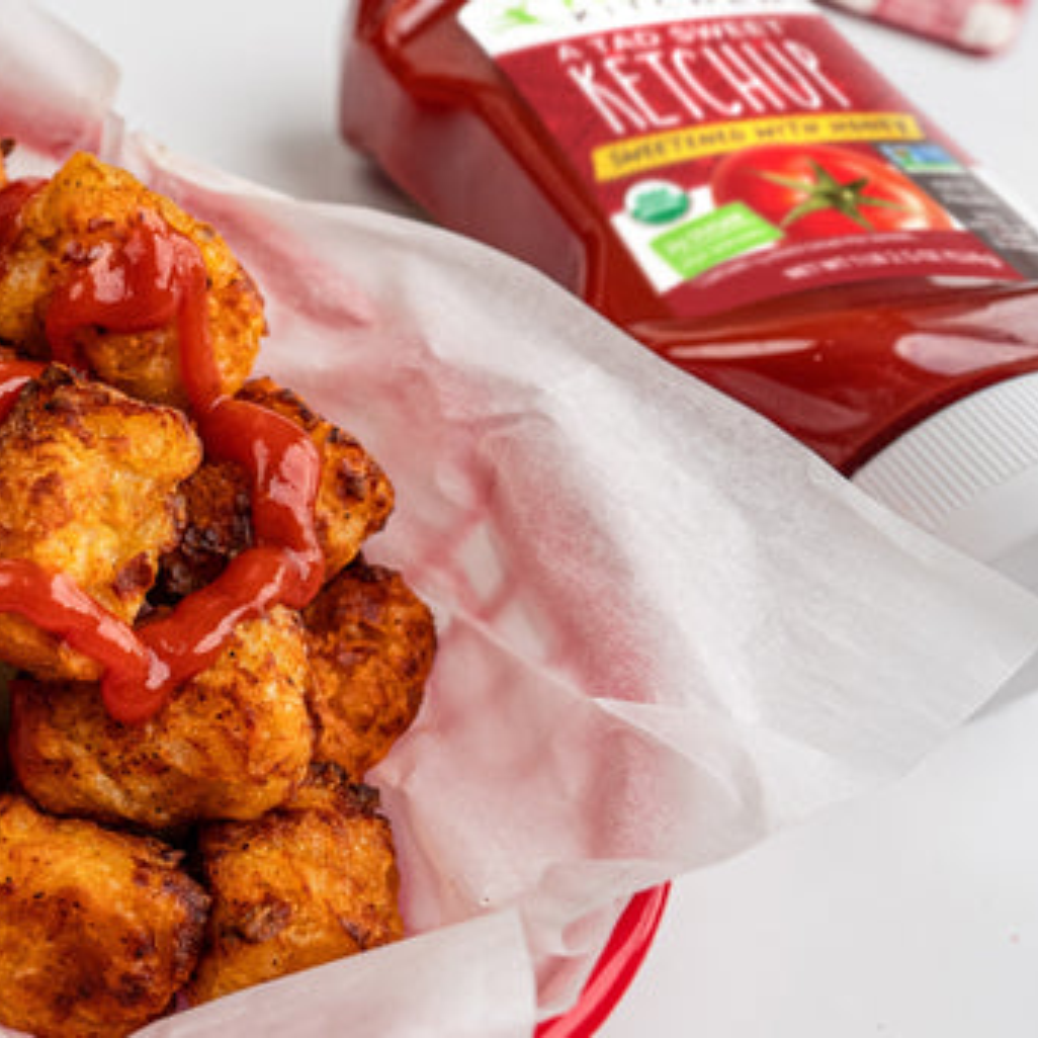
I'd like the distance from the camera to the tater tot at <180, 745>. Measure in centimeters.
23.3 centimeters
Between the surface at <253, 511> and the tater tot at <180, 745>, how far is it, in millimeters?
28 millimeters
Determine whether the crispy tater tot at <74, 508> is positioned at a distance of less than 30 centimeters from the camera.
Yes
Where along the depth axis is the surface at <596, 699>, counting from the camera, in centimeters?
26.0 centimeters
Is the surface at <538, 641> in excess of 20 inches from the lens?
No
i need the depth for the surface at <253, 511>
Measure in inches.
9.6 inches
